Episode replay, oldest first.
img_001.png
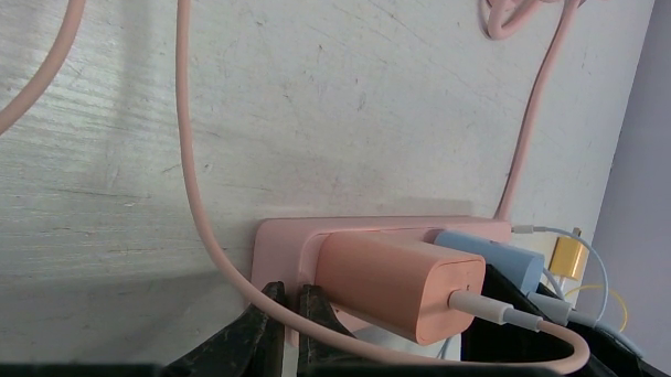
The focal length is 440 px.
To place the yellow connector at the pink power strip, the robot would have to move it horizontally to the left in the image.
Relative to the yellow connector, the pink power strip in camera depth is closer.
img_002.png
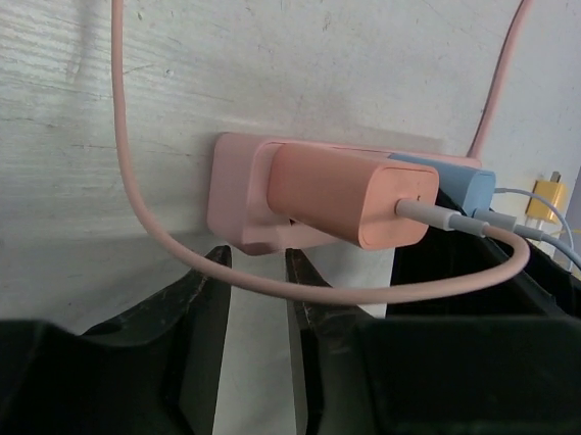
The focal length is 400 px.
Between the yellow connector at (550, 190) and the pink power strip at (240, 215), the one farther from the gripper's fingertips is the yellow connector.
